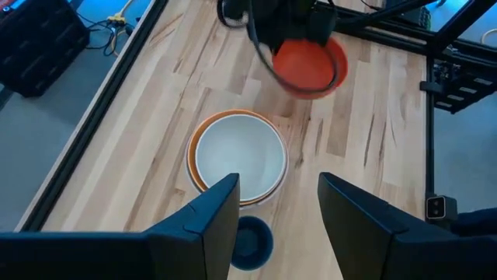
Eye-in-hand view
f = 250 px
To line the gripper up with the small dark blue cup, it needs to move 0.8 cm left.
In the gripper's forward direction, the gap from the tips to the small dark blue cup measures 21.5 cm.
Looking through the wrist camera, the vertical separation between the gripper's forward line and the small dark blue cup is 23.6 cm down.
